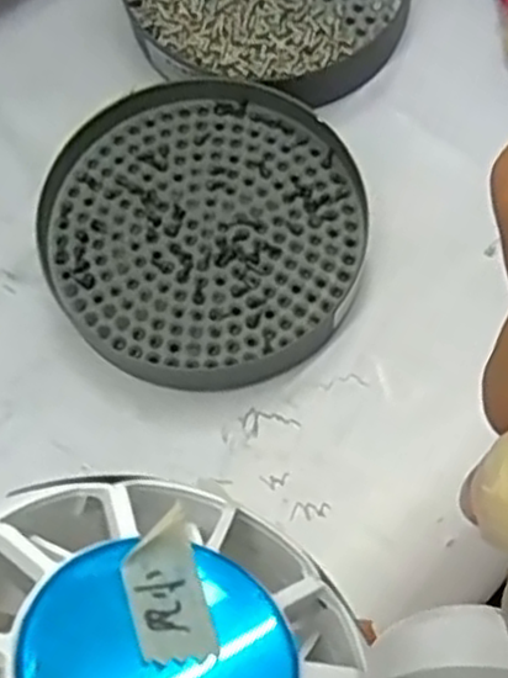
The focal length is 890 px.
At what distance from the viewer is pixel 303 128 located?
0.342 meters

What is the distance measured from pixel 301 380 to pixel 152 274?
0.212 ft

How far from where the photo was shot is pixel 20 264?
0.340 meters

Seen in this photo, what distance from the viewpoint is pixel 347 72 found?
1.152 feet

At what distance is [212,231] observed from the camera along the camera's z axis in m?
0.329

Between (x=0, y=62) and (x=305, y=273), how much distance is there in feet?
0.506

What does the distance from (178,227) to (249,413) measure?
0.238ft

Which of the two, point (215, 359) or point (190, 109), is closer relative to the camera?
point (215, 359)

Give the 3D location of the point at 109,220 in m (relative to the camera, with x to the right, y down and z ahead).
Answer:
(-0.051, -0.042, 0.334)

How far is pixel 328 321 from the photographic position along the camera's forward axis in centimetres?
31.1

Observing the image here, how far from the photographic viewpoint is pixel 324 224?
327 millimetres

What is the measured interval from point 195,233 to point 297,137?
54 millimetres

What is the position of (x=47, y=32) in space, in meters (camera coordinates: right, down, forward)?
(-0.081, -0.120, 0.381)

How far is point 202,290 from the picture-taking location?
320 millimetres

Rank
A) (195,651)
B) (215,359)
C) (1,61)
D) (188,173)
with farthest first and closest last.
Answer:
(1,61) > (188,173) > (215,359) > (195,651)

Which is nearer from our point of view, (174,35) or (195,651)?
(195,651)

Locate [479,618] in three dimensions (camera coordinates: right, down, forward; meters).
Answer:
(0.031, 0.038, 0.117)

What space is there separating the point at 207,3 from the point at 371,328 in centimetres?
14.6

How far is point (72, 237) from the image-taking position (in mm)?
332

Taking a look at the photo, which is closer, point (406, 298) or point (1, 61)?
point (406, 298)

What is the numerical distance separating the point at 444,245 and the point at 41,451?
16.4cm

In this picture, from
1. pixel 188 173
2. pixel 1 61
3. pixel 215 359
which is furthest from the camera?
pixel 1 61

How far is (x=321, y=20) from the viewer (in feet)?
1.186
